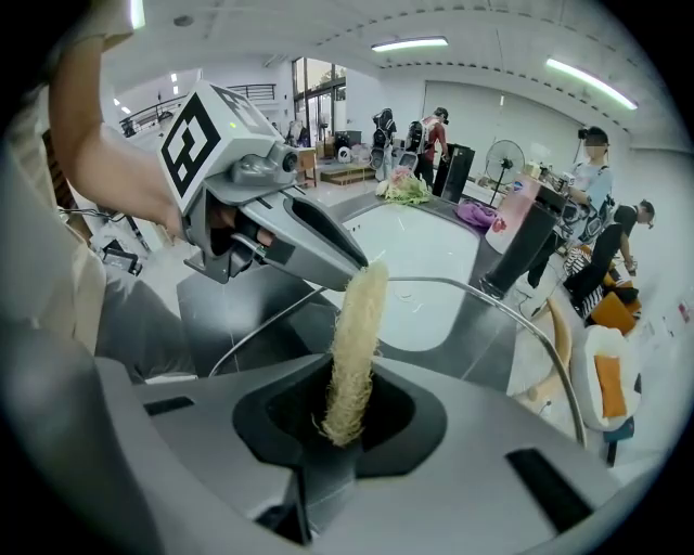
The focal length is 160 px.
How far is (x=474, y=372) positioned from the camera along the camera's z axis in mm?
139

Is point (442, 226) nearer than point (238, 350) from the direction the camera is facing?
No

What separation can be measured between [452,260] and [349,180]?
12.025 ft

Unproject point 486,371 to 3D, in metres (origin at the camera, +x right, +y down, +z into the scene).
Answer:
(0.160, 0.112, 0.137)

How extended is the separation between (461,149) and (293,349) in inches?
115.50

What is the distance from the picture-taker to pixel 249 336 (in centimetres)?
17.5

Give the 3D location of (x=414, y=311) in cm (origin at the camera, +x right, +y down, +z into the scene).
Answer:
(8.9, 5.0, 20.5)

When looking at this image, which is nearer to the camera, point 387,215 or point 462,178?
point 387,215

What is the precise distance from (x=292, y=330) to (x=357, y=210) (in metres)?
0.382

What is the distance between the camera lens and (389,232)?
0.386m

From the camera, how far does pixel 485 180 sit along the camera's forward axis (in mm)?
2819

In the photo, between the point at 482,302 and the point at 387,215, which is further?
the point at 387,215

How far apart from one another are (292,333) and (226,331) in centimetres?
9.3

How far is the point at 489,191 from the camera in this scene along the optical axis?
2.769 metres

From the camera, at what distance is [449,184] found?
2116 mm

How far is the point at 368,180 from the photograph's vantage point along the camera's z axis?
3.584m

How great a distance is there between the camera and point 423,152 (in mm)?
1826

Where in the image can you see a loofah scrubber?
(356, 324)
